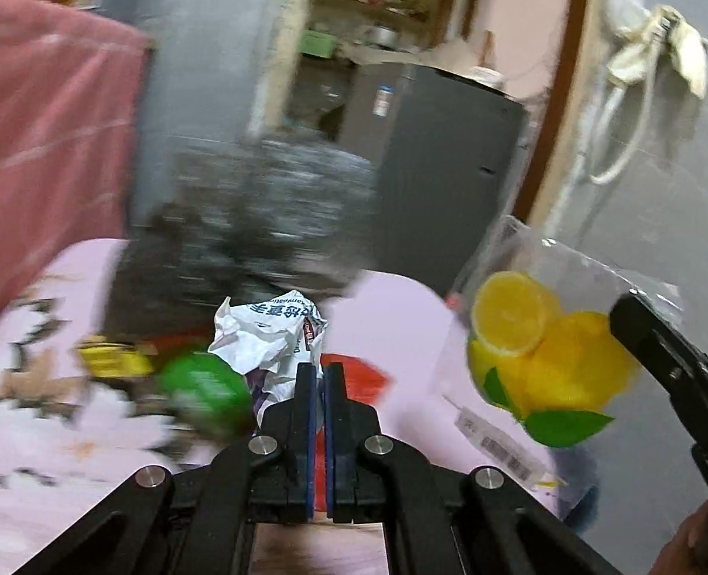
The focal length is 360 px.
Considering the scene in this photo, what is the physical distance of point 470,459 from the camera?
226 millimetres

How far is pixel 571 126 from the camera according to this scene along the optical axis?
0.71m

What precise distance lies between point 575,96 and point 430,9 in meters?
1.37

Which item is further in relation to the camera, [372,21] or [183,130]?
[372,21]

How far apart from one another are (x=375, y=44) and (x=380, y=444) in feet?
6.48

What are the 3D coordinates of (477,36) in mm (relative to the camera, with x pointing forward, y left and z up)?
(1339, -630, 1187)

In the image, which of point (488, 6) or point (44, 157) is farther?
point (488, 6)

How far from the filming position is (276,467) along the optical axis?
0.234 ft

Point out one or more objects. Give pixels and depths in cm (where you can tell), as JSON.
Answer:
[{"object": "pink table", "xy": [395, 321], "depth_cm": 36.4}, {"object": "clear lemon-print bag", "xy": [541, 350]}, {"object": "crumpled white wrapper", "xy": [263, 332], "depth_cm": 11.4}]

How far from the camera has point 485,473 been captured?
67 mm

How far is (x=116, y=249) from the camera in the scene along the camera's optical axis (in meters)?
0.32

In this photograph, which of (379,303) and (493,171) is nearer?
(379,303)

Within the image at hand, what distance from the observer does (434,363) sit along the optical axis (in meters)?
0.32

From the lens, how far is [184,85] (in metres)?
0.49

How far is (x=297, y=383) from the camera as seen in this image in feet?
0.33

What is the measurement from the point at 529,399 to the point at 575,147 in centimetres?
84.7

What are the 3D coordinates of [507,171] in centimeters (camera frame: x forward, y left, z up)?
(114.6, -55.2, 40.4)

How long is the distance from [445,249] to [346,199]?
1.11m
